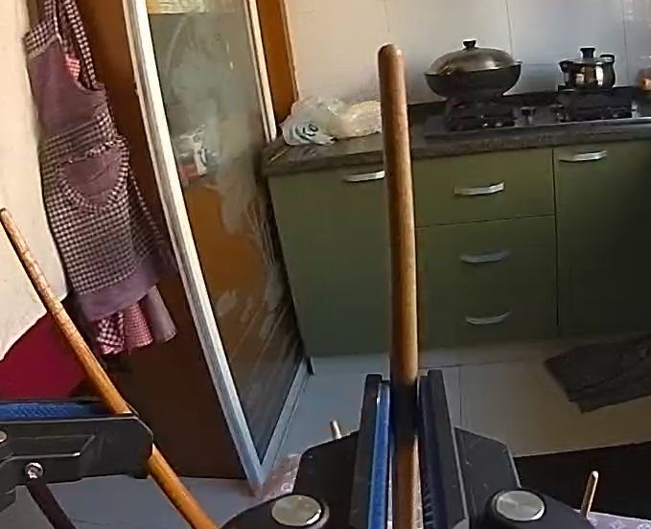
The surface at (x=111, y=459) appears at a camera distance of 0.15 m.
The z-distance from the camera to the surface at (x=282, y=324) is 1.94 m.
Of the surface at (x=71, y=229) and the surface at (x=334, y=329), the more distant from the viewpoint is the surface at (x=334, y=329).
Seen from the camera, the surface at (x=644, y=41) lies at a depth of 1.89 m.
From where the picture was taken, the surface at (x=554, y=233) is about 1.72 m away.
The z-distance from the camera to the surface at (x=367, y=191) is 1.78 m.
